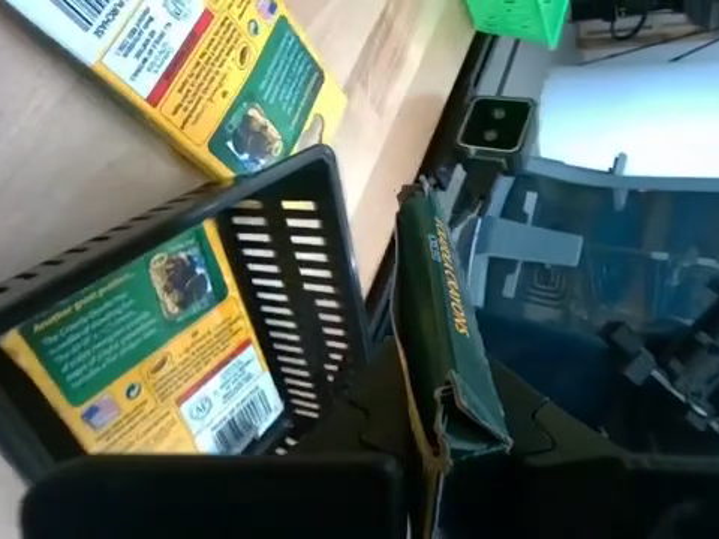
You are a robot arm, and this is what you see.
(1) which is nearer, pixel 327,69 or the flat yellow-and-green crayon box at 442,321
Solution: the flat yellow-and-green crayon box at 442,321
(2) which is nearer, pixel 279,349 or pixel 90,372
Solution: pixel 90,372
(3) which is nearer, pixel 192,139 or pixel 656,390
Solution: pixel 192,139
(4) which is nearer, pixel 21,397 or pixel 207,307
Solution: pixel 21,397
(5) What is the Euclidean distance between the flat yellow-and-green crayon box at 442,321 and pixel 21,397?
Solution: roughly 5.0 inches
